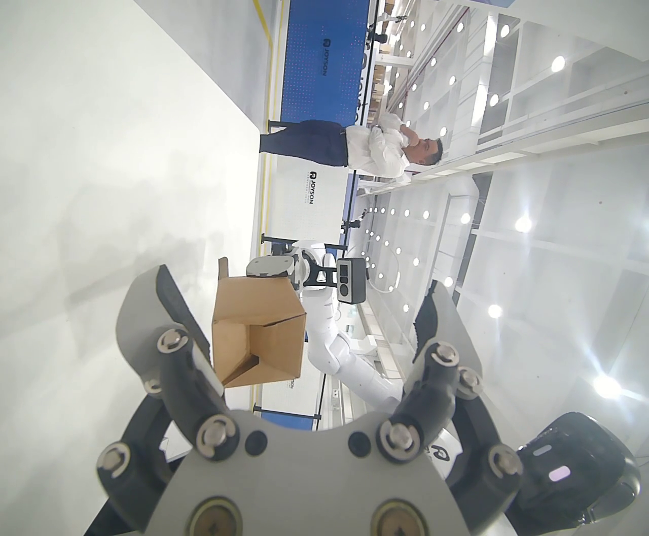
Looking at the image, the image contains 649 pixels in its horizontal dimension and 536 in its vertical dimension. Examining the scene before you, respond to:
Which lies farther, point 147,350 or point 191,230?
point 191,230

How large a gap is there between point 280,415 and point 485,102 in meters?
6.103

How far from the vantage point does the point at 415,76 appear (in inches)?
196.26

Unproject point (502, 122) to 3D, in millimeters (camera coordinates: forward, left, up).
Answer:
(3329, -2799, 2190)

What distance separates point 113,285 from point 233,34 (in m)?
2.333

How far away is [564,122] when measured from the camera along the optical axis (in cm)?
233.6

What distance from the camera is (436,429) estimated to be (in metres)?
0.061

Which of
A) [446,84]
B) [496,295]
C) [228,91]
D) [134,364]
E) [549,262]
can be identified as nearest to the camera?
[134,364]

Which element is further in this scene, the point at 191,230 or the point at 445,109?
the point at 445,109

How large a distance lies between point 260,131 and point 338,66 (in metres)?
1.204

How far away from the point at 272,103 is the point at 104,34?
327.6cm

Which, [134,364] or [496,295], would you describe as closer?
[134,364]

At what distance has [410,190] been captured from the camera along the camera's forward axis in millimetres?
5798

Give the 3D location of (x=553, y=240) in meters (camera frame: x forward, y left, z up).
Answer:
(2.802, -2.988, 0.396)

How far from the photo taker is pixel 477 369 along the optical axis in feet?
0.270

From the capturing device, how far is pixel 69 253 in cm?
21.1

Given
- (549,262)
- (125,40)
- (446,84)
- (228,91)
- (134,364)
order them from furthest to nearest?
1. (446,84)
2. (549,262)
3. (228,91)
4. (125,40)
5. (134,364)

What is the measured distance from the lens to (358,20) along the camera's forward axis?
2588mm

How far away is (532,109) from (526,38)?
1012mm

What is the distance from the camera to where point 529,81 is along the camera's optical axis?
9.081 ft

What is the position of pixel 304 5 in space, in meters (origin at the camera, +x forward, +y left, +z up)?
(2.604, 0.059, 3.092)

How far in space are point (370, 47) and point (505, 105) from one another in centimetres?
220.7

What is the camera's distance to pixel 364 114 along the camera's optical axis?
2.859 m
